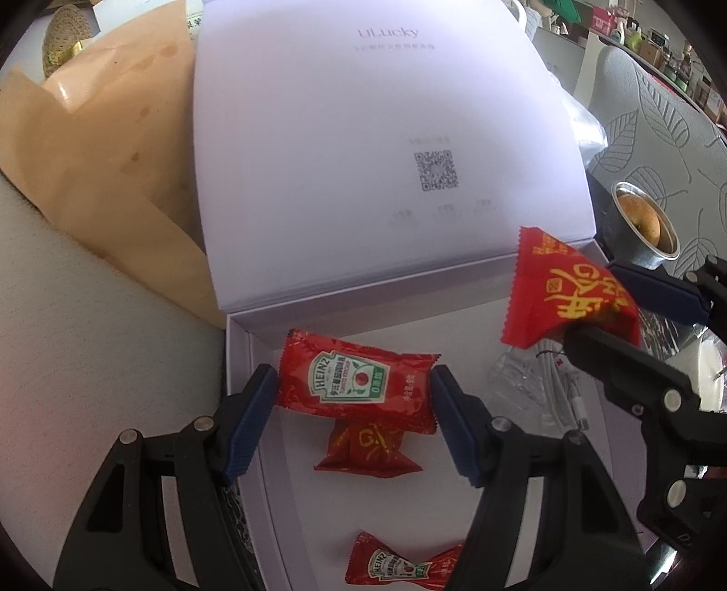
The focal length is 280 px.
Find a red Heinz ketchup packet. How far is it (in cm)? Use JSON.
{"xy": [334, 378], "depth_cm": 11.5}
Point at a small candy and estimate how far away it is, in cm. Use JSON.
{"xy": [359, 448], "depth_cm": 11.6}
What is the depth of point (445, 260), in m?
0.124
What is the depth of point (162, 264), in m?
0.116
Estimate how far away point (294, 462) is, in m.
0.137
